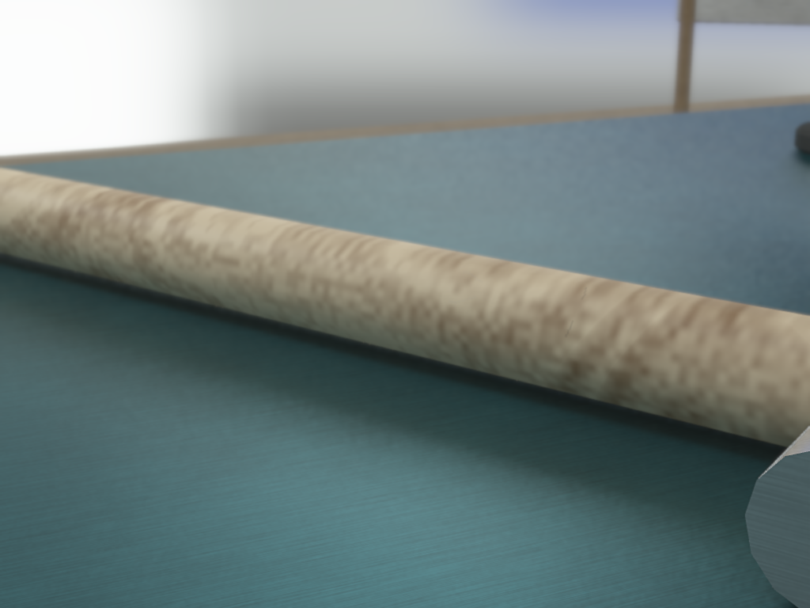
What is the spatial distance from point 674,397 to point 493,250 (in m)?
0.141

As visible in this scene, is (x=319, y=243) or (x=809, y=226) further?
(x=809, y=226)

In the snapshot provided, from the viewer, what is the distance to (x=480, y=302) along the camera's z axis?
9.61 inches

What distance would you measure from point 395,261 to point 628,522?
8.8 centimetres

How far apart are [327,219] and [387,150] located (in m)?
0.127

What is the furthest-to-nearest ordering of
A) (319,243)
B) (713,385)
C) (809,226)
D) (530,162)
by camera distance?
(530,162) → (809,226) → (319,243) → (713,385)

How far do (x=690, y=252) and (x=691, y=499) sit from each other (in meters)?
0.162

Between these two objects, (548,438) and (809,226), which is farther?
(809,226)

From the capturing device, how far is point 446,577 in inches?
7.06

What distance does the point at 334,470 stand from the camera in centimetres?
21.4

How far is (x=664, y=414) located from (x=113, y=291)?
160mm

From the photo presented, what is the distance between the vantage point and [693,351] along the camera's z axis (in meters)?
0.218

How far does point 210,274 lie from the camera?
11.31 inches

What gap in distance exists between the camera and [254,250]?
0.280m

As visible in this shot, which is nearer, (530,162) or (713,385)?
(713,385)

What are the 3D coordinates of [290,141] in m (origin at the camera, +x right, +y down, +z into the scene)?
(-0.455, -0.646, 4.685)

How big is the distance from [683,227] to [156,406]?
0.668 feet

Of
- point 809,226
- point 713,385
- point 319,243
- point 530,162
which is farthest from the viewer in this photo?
point 530,162

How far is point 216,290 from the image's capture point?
28.9cm

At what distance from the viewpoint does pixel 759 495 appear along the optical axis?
169mm

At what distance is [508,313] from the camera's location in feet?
0.787

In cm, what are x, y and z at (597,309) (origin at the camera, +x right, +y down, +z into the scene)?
(3.8, 0.1, 23.1)

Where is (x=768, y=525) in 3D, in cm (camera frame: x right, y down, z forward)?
(5.2, 3.2, 16.9)
